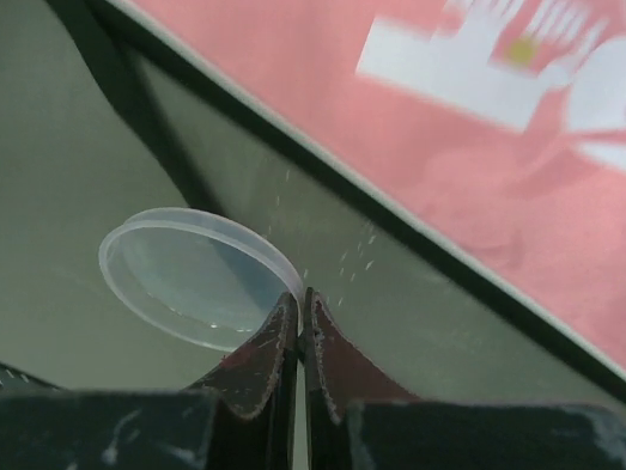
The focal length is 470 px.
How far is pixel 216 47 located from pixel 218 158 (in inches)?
2.14

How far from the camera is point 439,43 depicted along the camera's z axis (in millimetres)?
209

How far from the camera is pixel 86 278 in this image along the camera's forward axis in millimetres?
268

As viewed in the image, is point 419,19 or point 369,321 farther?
point 369,321

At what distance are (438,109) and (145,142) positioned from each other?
149 millimetres

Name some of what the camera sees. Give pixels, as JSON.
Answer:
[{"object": "clear round lid", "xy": [189, 275]}]

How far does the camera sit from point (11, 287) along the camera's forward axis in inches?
10.86

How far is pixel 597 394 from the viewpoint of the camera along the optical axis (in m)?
0.241

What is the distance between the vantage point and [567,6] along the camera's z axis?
200 millimetres

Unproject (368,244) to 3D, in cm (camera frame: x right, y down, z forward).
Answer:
(2.9, 0.5, 24.4)

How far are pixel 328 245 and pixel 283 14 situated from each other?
114 millimetres

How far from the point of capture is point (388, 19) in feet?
0.690

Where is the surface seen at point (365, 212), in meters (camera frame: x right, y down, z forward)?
(0.027, -0.011, 0.238)

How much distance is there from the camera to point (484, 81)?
21.0 cm

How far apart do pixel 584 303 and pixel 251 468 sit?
0.729ft

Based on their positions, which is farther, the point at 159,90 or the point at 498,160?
the point at 159,90

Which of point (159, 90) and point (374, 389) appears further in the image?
point (159, 90)

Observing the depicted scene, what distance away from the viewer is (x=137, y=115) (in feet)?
0.794
